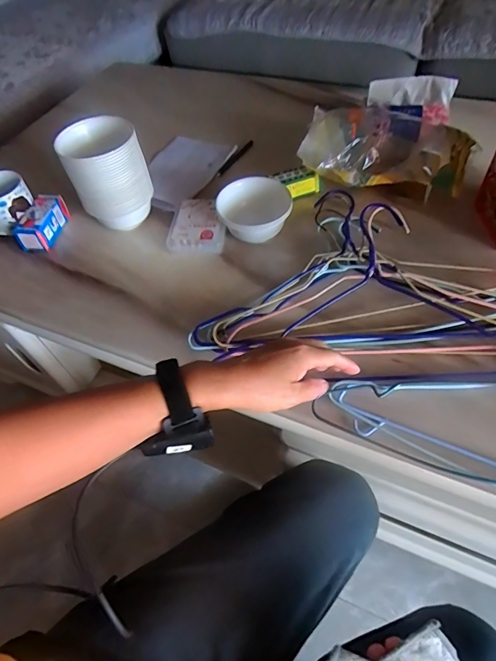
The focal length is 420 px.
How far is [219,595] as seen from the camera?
0.393 metres

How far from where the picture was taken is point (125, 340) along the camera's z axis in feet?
1.987

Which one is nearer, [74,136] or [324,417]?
[324,417]

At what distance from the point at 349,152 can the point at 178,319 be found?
0.349 metres

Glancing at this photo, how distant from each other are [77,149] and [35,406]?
431 mm

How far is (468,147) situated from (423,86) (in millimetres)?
144

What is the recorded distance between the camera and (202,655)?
1.203 ft

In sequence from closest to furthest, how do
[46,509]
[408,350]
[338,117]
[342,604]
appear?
1. [408,350]
2. [338,117]
3. [342,604]
4. [46,509]

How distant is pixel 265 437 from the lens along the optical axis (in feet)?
3.248

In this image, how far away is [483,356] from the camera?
50.9cm

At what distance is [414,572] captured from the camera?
79.2 centimetres

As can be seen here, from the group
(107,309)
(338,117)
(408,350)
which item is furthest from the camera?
(338,117)

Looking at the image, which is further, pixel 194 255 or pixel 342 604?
pixel 342 604

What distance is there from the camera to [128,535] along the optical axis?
0.882 m

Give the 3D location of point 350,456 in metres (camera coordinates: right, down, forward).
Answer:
(0.127, 0.157, 0.520)

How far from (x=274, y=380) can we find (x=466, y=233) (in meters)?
0.468

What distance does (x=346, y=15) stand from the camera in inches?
51.40

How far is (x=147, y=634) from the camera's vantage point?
1.221ft

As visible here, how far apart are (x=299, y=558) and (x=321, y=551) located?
25mm

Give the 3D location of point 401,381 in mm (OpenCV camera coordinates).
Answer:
(179, 59, 489)

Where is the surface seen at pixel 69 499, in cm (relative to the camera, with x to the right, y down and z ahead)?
(-39.3, 37.4, 92.3)

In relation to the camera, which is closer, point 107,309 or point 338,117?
point 107,309

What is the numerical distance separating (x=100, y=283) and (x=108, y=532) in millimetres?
551
